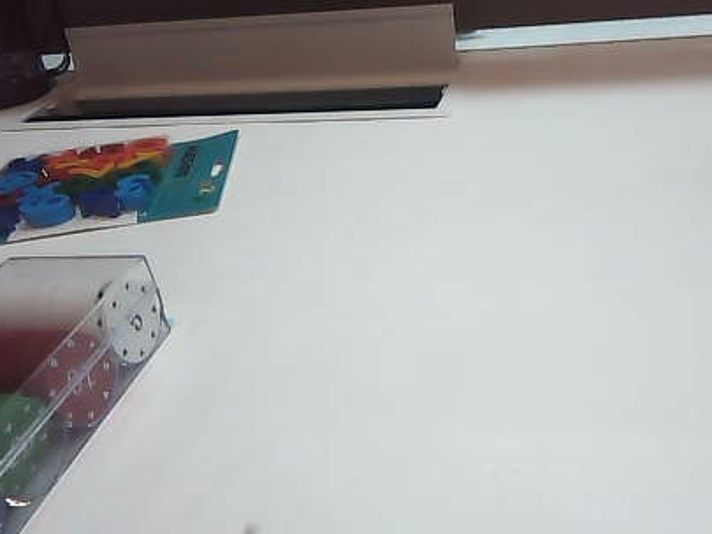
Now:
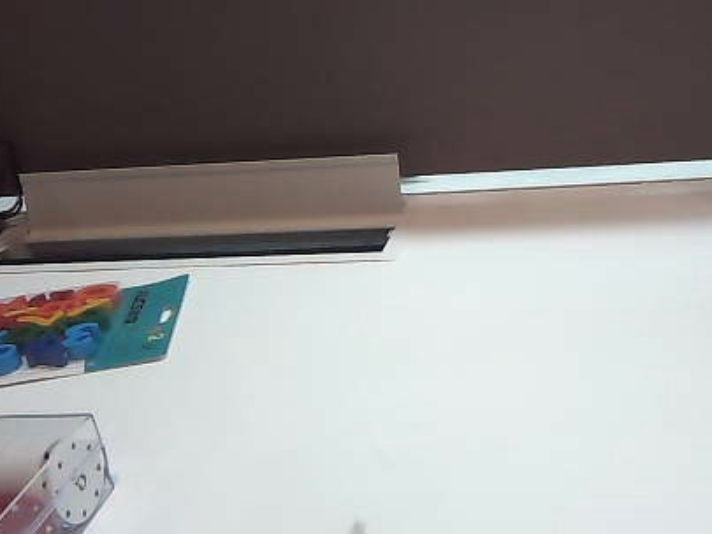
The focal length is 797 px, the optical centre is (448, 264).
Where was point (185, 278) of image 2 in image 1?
[235, 133]
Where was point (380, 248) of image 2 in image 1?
[434, 105]
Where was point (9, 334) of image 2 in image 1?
[62, 185]
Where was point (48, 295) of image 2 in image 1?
[98, 149]
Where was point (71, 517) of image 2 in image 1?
[128, 355]
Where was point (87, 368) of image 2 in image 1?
[140, 218]
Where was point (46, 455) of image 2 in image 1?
[100, 294]
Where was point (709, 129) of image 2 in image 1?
out of view
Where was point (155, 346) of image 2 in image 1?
[207, 199]
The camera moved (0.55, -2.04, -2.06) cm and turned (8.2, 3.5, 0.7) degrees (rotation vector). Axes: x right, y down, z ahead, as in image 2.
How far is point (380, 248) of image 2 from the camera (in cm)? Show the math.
Match in image 1: (434, 105)
Lens distortion: small
With the camera's turn undone = (434, 105) rotated by (-8.2, -3.5, -0.7) degrees = (385, 221)
Shift in y = 221 - 248 = -27 px
Pixels from centre = 221 - 264 = -43 px
Depth = (focal length * move down - pixels from centre * move ahead) / shift = (797 * (-2.04) - (-43) * (-2.06)) / (-27) = (-1625.88 - 88.58) / (-27) = -1714.46 / (-27) = 63.5 cm
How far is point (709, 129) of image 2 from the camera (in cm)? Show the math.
Match in image 1: out of view, so can't triangulate
Depth by eye: about 68.7 cm
